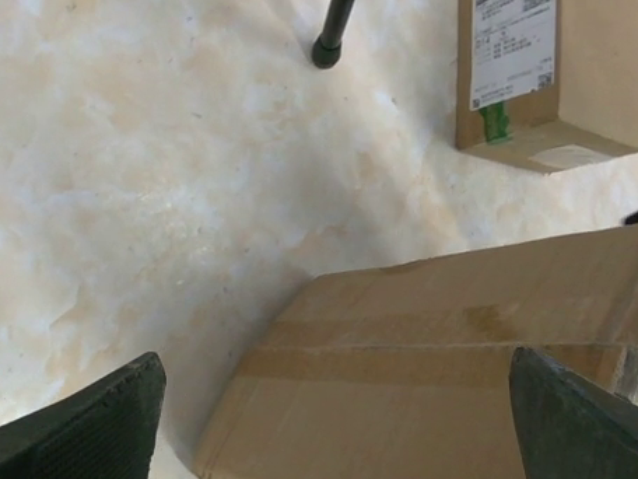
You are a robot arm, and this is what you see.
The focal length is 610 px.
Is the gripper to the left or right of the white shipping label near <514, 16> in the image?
Left.
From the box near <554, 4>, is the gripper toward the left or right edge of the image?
Left.
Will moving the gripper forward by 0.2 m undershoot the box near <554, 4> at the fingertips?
Yep.
